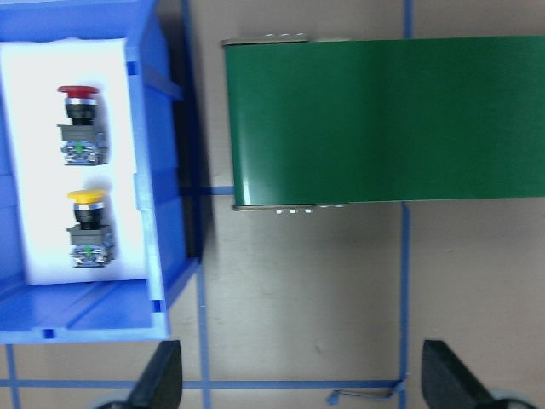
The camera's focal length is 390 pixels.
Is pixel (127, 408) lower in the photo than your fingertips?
yes
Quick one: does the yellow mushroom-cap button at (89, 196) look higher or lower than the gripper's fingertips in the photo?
higher
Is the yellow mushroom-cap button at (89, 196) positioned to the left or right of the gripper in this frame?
left
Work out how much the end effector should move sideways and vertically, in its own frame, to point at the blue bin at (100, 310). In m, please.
0.175 meters left, then 0.062 meters down
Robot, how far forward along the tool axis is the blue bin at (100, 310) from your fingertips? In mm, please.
198 millimeters
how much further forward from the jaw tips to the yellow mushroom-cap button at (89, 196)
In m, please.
0.244 meters
